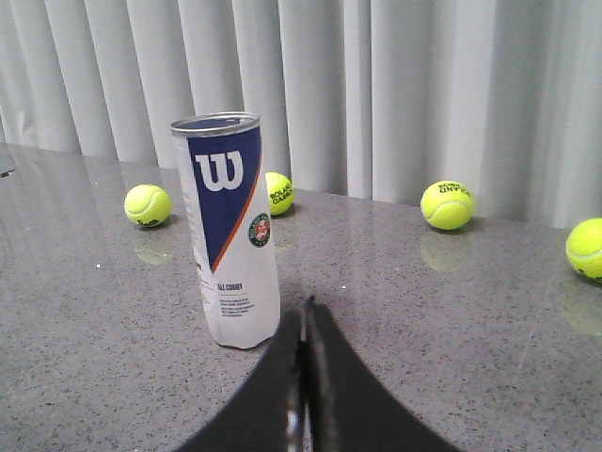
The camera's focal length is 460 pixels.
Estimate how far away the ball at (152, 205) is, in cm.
66.0
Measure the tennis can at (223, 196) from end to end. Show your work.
True size: about 21.0 cm
Edges: (214, 114), (241, 348)
Size in pixels = sqrt((241 - 214)^2 + (348 - 114)^2) = 236 px
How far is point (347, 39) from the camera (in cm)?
67.4
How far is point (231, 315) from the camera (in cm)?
41.0
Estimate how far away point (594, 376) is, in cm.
36.8
